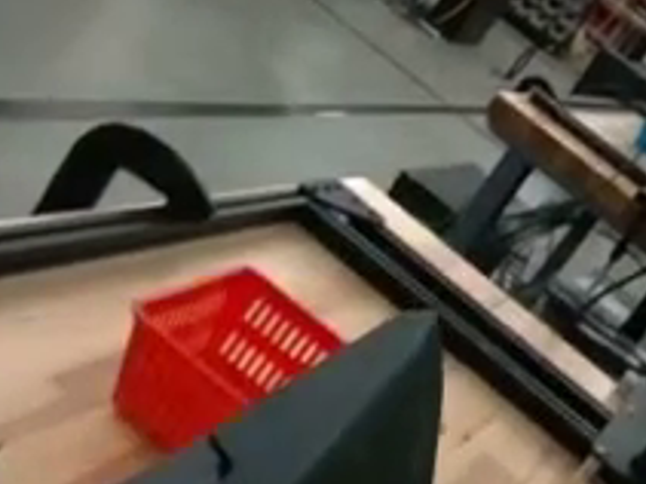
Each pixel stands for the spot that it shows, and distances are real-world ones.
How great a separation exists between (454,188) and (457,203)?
13.7 centimetres

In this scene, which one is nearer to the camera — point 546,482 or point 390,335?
point 390,335

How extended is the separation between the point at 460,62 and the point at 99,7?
1.986 metres

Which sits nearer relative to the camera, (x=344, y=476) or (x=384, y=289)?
(x=344, y=476)

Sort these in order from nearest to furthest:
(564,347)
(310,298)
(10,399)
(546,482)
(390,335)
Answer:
(390,335)
(10,399)
(546,482)
(310,298)
(564,347)

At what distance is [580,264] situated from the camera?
276.4cm

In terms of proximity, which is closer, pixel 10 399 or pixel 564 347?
pixel 10 399

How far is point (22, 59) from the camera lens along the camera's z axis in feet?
9.920

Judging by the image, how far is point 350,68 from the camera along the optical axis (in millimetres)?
4491

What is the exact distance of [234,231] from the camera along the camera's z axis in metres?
0.769

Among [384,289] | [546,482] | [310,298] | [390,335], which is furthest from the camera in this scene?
[384,289]

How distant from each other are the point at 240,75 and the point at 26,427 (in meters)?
3.398

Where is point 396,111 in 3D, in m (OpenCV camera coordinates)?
(0.324, -0.570, 4.408)

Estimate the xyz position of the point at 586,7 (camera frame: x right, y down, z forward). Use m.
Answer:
(1.250, -1.135, 4.636)

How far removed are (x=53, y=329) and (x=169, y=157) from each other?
168mm

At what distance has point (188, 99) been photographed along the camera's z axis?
3350mm

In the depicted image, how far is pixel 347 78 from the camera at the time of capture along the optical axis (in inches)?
171.28

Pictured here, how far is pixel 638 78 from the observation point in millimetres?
4350

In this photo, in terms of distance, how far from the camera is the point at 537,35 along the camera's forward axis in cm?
478.2

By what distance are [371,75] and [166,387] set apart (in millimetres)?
4114

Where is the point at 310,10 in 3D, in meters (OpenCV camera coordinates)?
(-0.047, -1.093, 4.826)

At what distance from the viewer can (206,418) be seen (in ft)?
1.694
